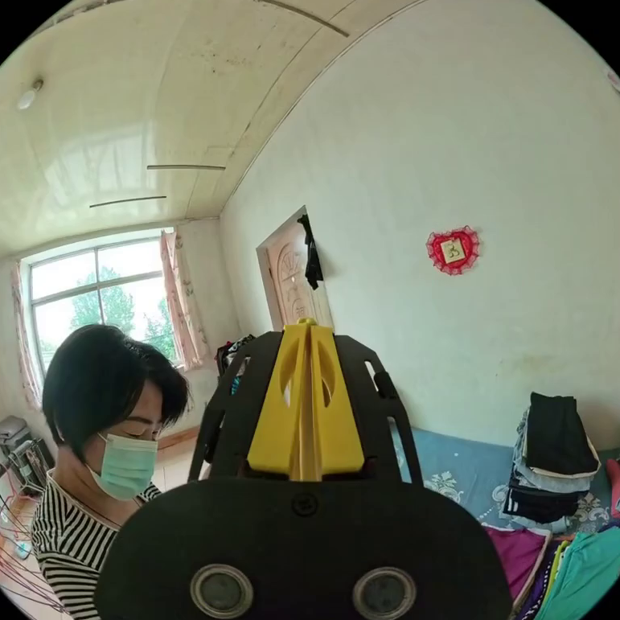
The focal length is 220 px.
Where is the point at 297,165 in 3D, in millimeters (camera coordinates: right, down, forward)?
(-125, -1487, 2062)

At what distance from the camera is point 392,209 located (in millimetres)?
1401

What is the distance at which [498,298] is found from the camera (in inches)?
38.35

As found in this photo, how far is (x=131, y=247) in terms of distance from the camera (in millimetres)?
3355

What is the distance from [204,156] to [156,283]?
2438mm

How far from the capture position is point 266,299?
3.020 metres

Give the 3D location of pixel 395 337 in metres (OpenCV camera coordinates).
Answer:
(0.616, 0.189, 1.549)

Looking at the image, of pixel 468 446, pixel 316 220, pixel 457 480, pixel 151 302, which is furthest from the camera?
pixel 151 302

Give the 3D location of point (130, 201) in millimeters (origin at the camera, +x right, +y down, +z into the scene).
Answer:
(-2655, -1698, 2527)

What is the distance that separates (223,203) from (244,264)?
136.1 centimetres

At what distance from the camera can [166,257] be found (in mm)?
3518

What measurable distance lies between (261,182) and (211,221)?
73.08 inches

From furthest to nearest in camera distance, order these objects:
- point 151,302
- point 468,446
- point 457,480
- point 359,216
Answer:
point 151,302 > point 359,216 > point 468,446 > point 457,480

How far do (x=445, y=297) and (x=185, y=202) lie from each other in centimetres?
389.5

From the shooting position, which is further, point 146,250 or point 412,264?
point 146,250

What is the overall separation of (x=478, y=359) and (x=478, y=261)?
554 millimetres

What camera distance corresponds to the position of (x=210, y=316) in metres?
3.741

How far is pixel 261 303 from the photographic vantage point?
3171 mm

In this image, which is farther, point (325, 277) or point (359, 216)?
point (325, 277)

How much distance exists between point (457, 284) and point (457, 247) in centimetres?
21.4

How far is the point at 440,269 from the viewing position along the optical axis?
48.29 inches

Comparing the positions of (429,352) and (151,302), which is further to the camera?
(151,302)

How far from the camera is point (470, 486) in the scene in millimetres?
738
